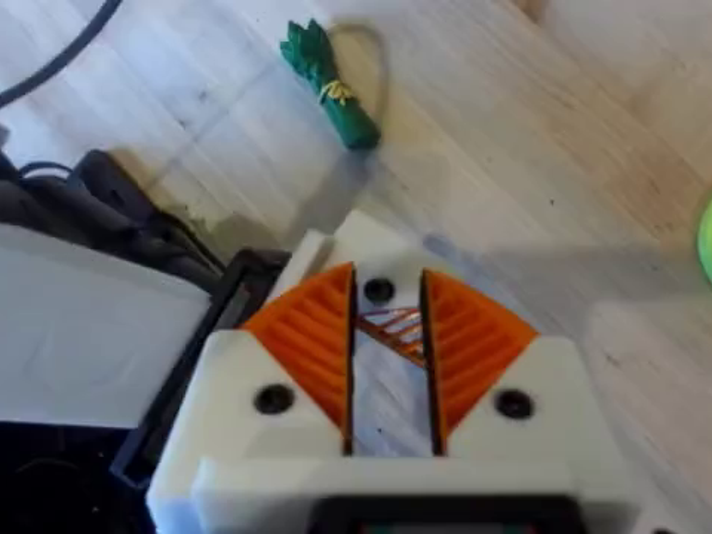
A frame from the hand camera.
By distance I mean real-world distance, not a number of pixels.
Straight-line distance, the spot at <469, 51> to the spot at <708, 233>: 19.1 cm.
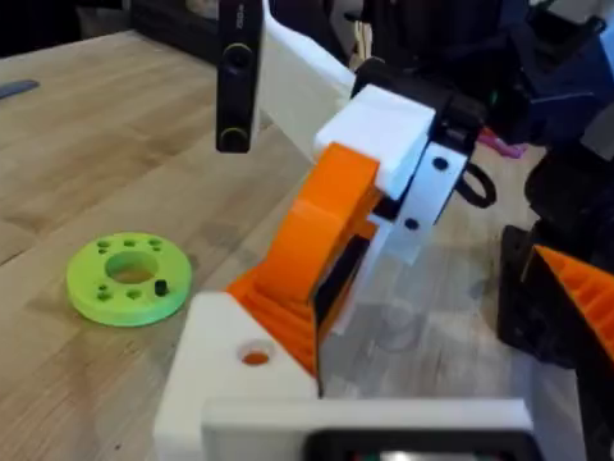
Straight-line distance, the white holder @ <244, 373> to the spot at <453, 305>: 36.2 cm.
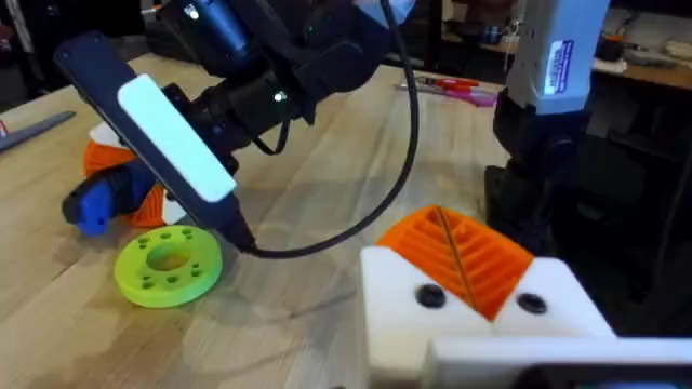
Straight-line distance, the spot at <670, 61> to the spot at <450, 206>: 145.8 cm.
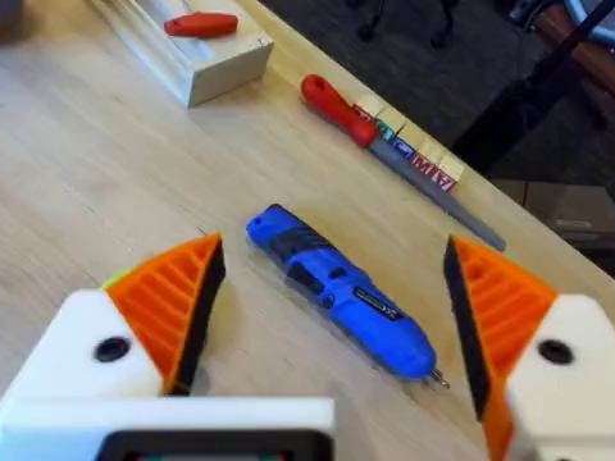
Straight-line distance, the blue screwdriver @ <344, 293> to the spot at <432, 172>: 22.4 cm.
